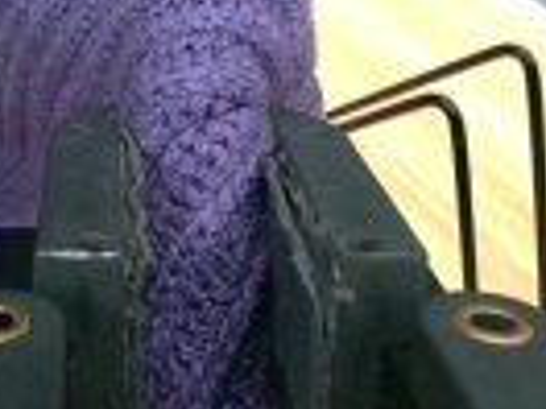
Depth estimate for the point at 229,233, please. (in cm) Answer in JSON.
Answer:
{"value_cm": 9.3}
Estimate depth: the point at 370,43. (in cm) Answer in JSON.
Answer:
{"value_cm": 45.1}
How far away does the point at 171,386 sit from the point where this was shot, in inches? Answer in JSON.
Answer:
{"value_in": 3.5}
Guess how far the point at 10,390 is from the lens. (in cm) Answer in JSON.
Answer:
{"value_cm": 6.1}
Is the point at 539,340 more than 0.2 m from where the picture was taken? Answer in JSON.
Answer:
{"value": false}
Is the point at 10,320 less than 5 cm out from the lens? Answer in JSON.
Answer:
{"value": false}
